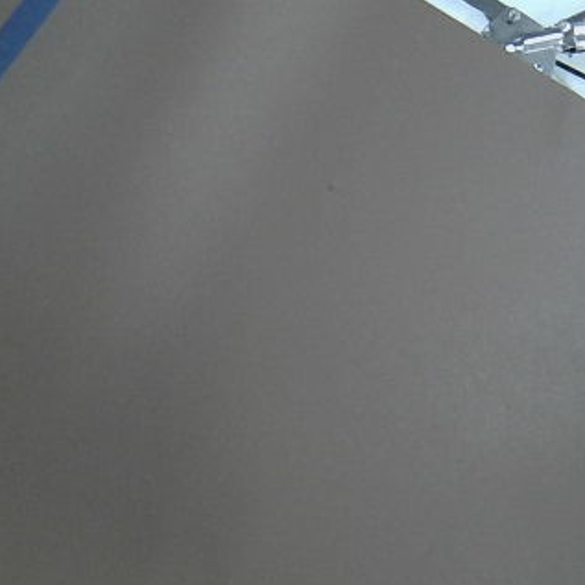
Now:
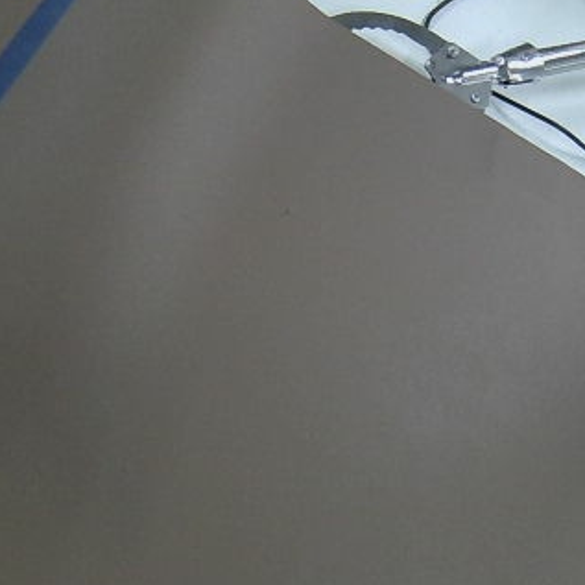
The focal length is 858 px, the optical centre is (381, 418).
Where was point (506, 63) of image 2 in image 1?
[572, 29]
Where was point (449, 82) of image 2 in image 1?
[509, 49]
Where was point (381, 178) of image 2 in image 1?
[436, 150]
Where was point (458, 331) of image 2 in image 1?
[522, 322]
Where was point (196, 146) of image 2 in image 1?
[230, 114]
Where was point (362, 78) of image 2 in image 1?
[416, 39]
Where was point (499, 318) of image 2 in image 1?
[568, 307]
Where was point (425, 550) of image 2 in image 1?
[484, 572]
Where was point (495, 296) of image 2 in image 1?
[563, 282]
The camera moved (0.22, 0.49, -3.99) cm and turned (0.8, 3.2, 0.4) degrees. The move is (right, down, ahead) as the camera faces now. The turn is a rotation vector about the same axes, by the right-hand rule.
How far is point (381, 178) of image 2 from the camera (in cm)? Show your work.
Match in image 1: (436, 150)
Lens distortion: small
Without the rotation = (436, 150) rotated by (-0.8, -3.2, -0.4) degrees = (386, 163)
Shift in y = 163 - 178 = -15 px
Pixels from centre = 163 - 418 = -255 px
Depth = (focal length * move down - pixels from centre * move ahead) / shift = (858 * 0.49 - (-255) * (-3.99)) / (-15) = (420.42 - 1017.45) / (-15) = -597.03 / (-15) = 39.8 cm
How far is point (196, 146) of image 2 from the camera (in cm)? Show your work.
Match in image 1: (230, 114)
Lens distortion: small
Without the rotation = (230, 114) rotated by (-0.8, -3.2, -0.4) degrees = (179, 125)
Shift in y = 125 - 146 = -21 px
Pixels from centre = 125 - 418 = -293 px
Depth = (focal length * move down - pixels from centre * move ahead) / shift = (858 * 0.49 - (-293) * (-3.99)) / (-21) = (420.42 - 1169.07) / (-21) = -748.65 / (-21) = 35.6 cm
